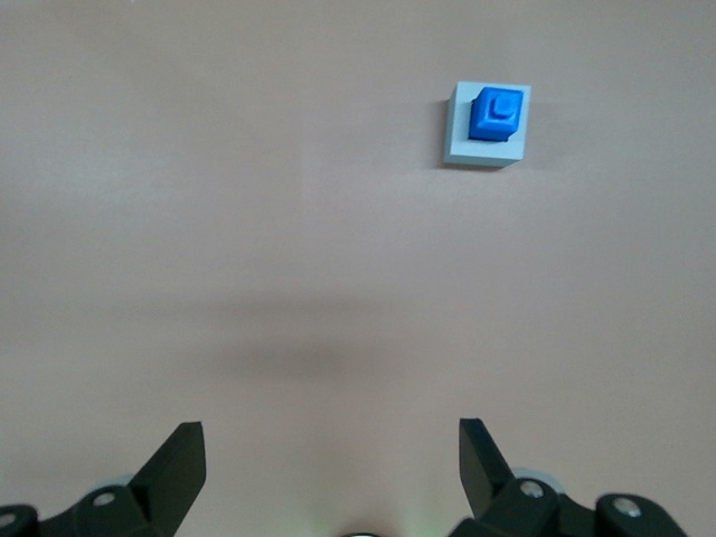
From the lens, pixel (x=292, y=100) is about 63 cm away.
The depth of pixel (x=457, y=222) is 63 cm.
Seen from the camera, pixel (x=78, y=491) lies at a depth of 71 cm.
Between pixel (x=33, y=360) and pixel (x=487, y=148), the one that lies farther from the camera is pixel (x=33, y=360).
The camera's distance to pixel (x=200, y=25) comes out to 62 cm.
The camera sees pixel (x=640, y=454) at a depth of 65 cm.
